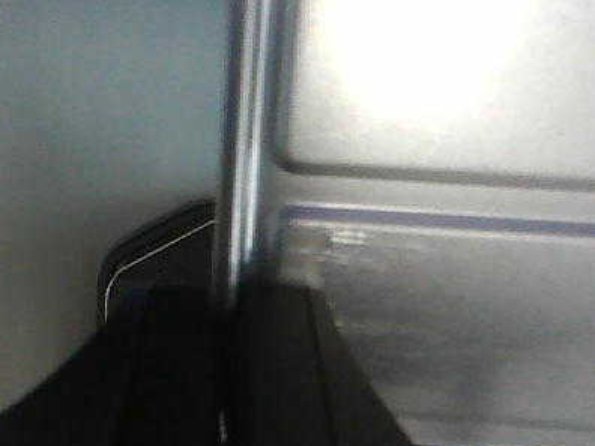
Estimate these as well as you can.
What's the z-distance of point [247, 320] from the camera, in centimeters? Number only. 10.5
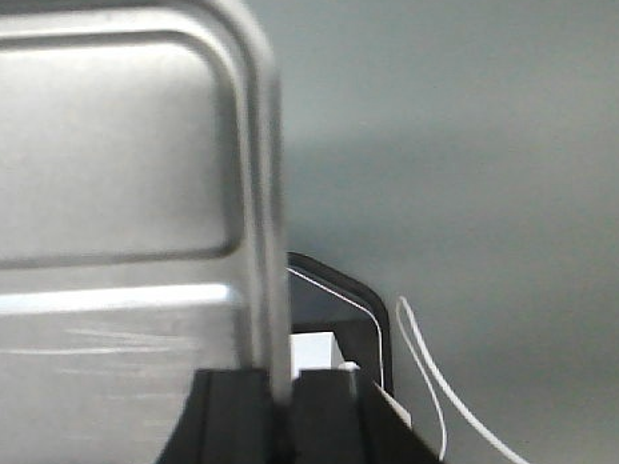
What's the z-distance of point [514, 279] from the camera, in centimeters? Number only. 97.6
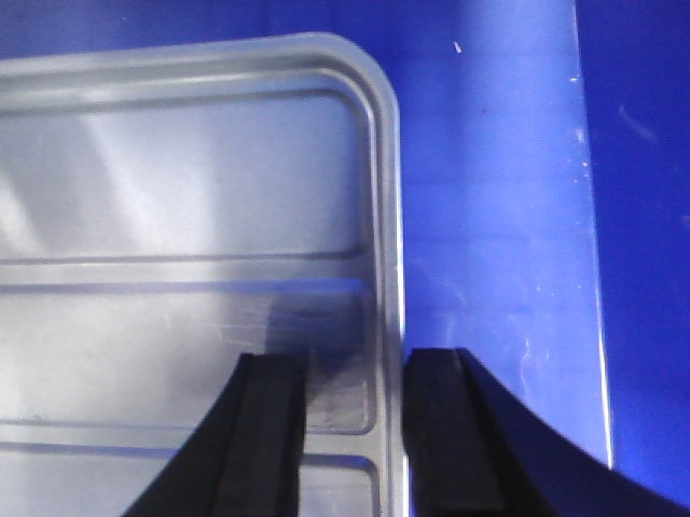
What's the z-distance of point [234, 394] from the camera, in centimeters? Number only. 9.7
